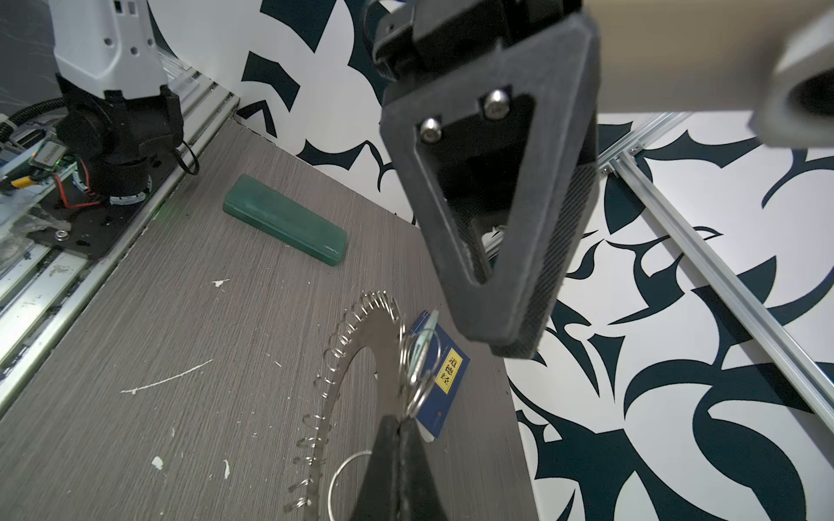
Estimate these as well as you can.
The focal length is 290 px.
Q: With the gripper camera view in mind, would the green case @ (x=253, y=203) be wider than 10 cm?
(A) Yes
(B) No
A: (B) No
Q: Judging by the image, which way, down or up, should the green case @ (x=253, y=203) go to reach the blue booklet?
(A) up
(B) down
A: (B) down
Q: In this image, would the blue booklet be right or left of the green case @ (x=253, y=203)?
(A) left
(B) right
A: (B) right
